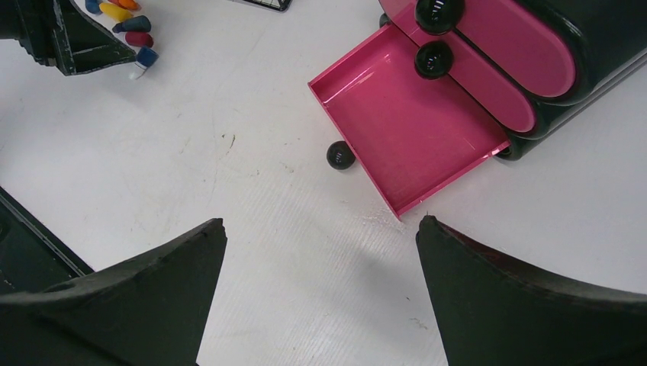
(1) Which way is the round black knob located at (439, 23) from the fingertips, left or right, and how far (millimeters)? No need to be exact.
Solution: right: 74
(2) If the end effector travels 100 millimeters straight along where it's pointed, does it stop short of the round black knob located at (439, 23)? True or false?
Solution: true
